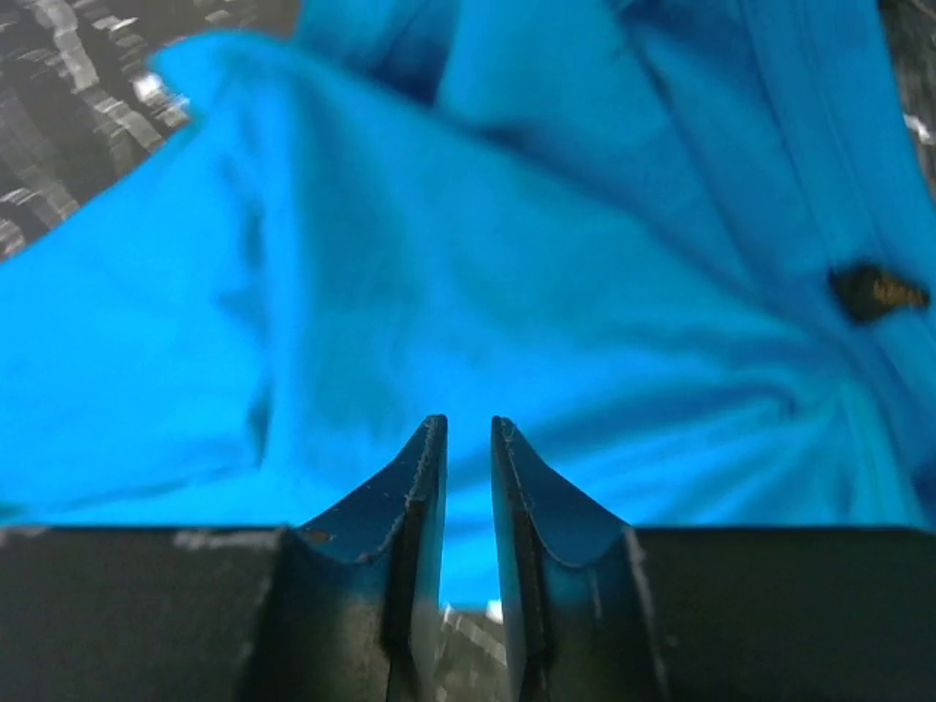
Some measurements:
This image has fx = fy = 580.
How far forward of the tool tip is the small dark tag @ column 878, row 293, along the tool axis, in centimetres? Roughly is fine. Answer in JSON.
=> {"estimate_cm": 2}
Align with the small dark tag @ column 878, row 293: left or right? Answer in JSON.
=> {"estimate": "right"}
